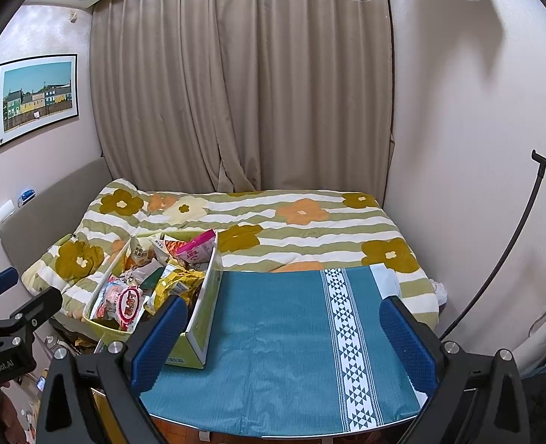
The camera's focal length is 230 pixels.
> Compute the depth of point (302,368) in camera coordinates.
About 35.9 cm
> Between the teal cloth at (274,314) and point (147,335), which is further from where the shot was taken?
The teal cloth at (274,314)
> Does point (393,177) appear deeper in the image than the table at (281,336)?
Yes
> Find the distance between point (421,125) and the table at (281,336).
About 126.5 cm
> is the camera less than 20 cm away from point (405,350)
Yes
